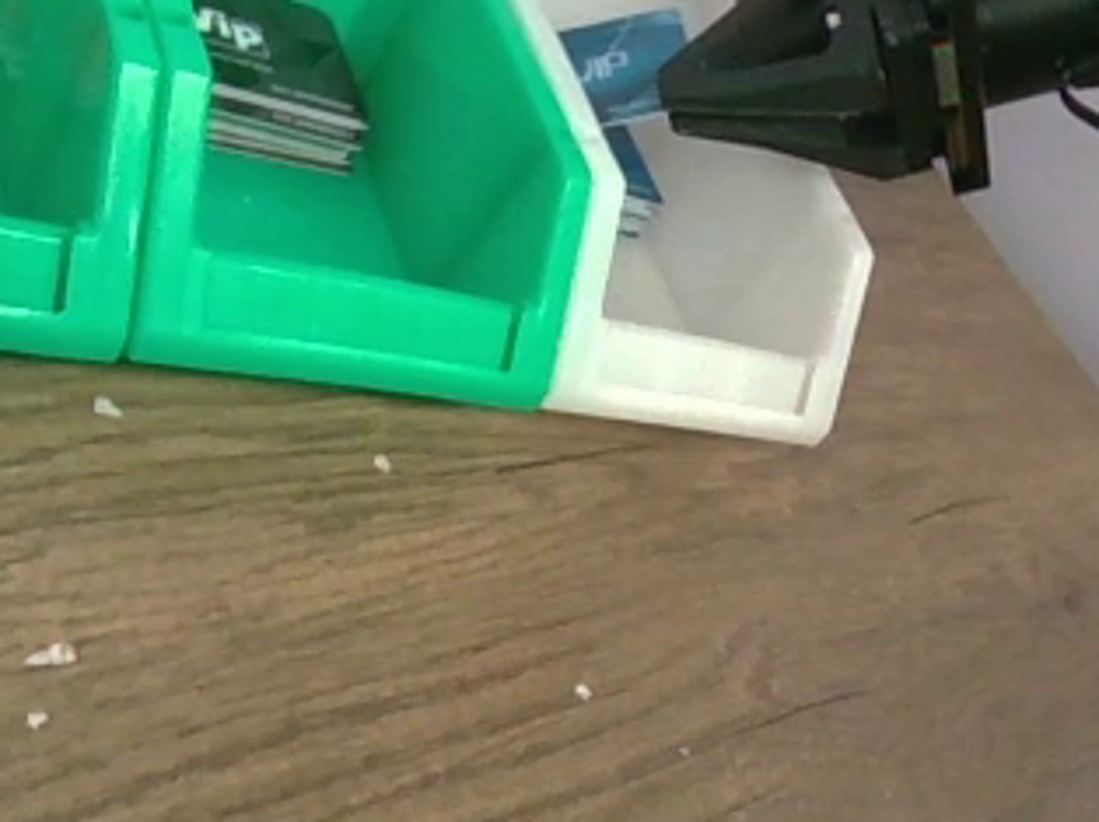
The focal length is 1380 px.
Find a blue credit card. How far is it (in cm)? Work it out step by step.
Pixel: (617, 54)
Edges: (619, 18), (641, 117)
Apparent size = √((641 − 619)² + (117 − 18)²) = 101 px
Real size ≈ 3.6 cm
Depth = focal length × real size ÷ apparent size = 1380 × 3.6 ÷ 101 = 49.2 cm
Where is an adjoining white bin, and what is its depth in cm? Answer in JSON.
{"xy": [733, 309], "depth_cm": 49.9}
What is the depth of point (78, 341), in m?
0.313
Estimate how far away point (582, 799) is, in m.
0.365
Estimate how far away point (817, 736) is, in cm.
43.5
